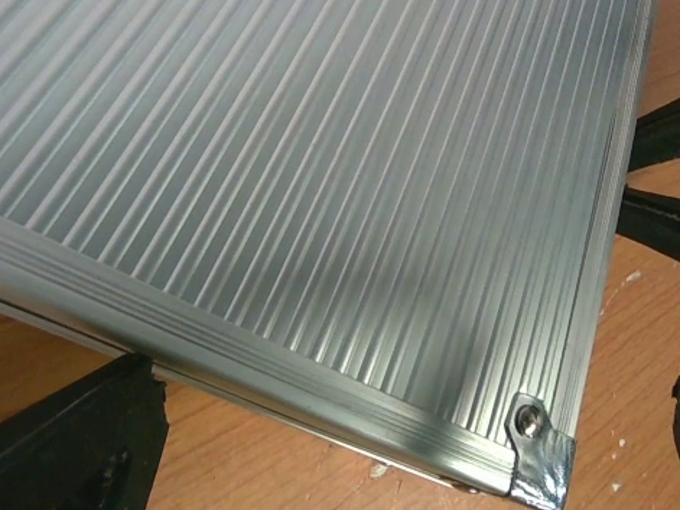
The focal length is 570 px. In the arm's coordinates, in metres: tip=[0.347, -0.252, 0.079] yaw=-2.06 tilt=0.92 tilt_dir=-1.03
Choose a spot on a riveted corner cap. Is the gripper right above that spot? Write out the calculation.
Riveted corner cap: at (540, 476)
Spot straight below the gripper: (406, 392)
Gap right in the picture: about 0.030 m
Gap up in the picture: about -0.017 m
Picture right, in the arm's axes = (cos(yaw), sin(yaw)) = (cos(-2.06), sin(-2.06)) = (-0.470, -0.883)
Picture up, in the arm's axes = (-sin(yaw), cos(yaw)) = (0.883, -0.470)
Move = gap right * picture right + gap up * picture up = 0.030 * (-0.470, -0.883) + (-0.017) * (0.883, -0.470) = (-0.029, -0.018) m
New position = tip + move = (0.347, -0.252) + (-0.029, -0.018) = (0.318, -0.270) m
Distance to move = sqrt((-0.029)^2 + (-0.018)^2) = 0.034 m
Lined up (within 0.02 m)? 0.034 >= 0.02, so no
